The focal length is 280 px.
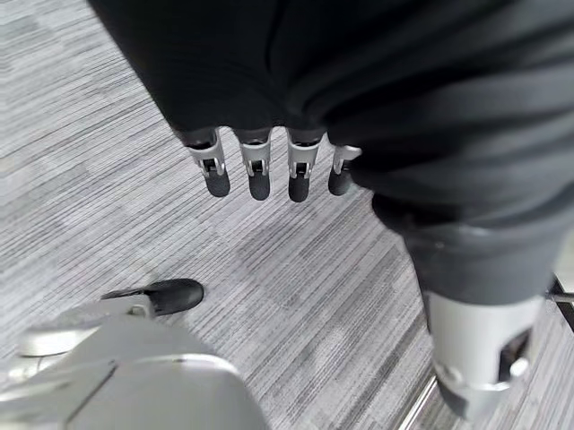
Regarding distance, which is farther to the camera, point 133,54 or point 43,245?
point 43,245

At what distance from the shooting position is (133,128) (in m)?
0.584

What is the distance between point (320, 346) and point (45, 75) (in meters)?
0.811

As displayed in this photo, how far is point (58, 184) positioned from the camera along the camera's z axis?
52.6 centimetres

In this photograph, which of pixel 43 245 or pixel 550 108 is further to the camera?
pixel 43 245

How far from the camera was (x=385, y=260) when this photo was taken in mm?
770

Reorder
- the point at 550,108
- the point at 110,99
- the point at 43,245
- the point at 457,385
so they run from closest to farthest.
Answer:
1. the point at 550,108
2. the point at 457,385
3. the point at 43,245
4. the point at 110,99

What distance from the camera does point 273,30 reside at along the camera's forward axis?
0.049m

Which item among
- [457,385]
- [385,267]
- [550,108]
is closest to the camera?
[550,108]

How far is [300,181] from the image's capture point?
17.0cm

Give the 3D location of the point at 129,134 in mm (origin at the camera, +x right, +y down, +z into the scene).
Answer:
(-340, -203, 580)

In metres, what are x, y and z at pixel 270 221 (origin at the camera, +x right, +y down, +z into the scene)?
(-0.054, -0.025, 0.662)

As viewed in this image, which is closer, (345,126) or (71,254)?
(345,126)

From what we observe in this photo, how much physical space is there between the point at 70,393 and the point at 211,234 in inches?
19.53

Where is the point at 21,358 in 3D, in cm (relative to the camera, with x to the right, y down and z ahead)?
(-22.6, 10.6, 22.9)

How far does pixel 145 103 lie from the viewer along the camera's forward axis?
59.8 centimetres

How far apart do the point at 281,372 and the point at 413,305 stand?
41.3cm

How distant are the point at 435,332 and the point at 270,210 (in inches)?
23.87

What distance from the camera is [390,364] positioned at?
728 mm

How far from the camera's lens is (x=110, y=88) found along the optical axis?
0.577 metres

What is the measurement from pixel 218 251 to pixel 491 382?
0.572 metres

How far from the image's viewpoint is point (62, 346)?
0.236m
